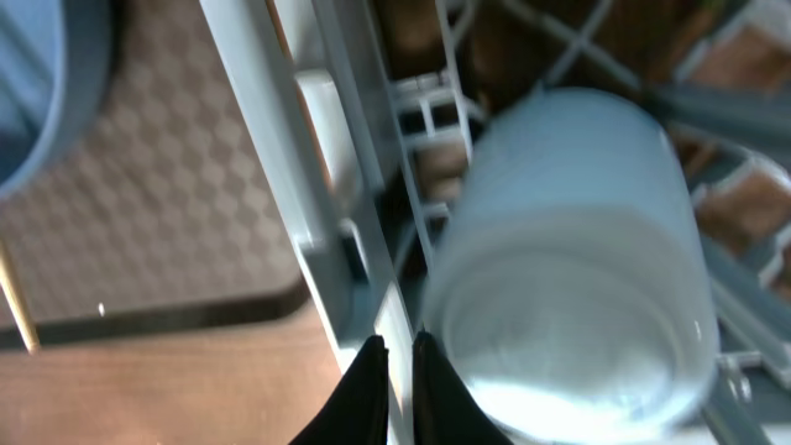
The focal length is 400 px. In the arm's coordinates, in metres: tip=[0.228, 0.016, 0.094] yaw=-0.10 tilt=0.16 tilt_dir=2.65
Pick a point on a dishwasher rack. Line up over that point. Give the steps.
Dishwasher rack: at (355, 242)
Where the gripper would land: (424, 225)
Gap right in the image: about -0.016 m
Gap up in the image: about 0.019 m (measured parallel to the ground, though from here the point appears below the landing spot)
Image right, in the arm's axes = (cos(yaw), sin(yaw)) = (cos(-0.10), sin(-0.10)) = (0.995, -0.100)
Image up, in the arm's axes = (-sin(yaw), cos(yaw)) = (0.100, 0.995)
Move = gap right * image right + gap up * image up = -0.016 * (0.995, -0.100) + 0.019 * (0.100, 0.995) = (-0.014, 0.021) m
New position = tip + move = (0.228, 0.016) + (-0.014, 0.021) = (0.214, 0.037) m
Distance to move = sqrt((-0.014)^2 + 0.021^2) = 0.025 m
Lined up before moving (within 0.02 m)? 0.025 >= 0.02, so no
